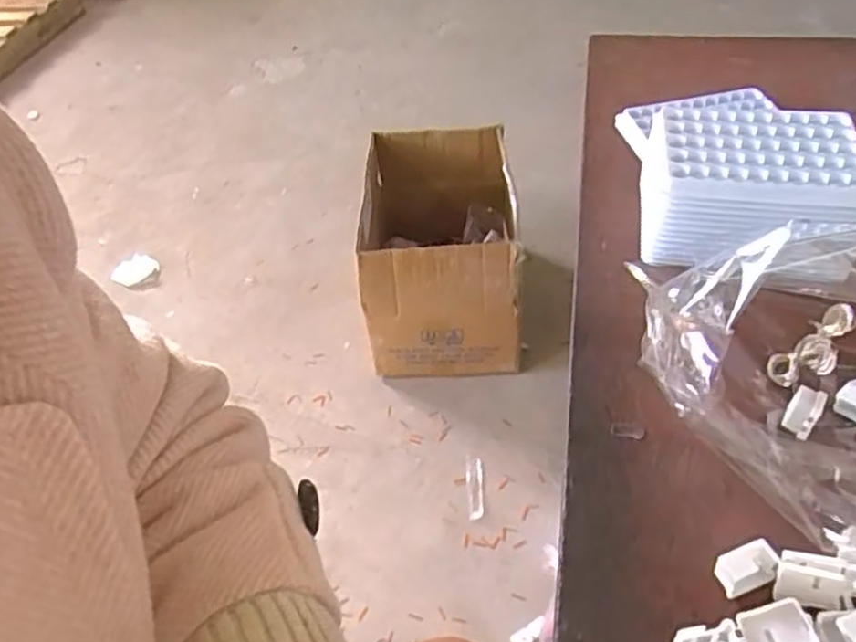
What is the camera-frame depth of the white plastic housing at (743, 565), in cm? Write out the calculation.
Edges: (719, 582), (777, 554)
Physical span across the view ≈ 2.9 cm
Span in the image = sqrt((777 - 719)^2 + (582 - 554)^2) = 64 px
Focal length ≈ 690 px
Depth = focal length * physical span / span in the image = 690 * 2.9 / 64 = 31.3 cm
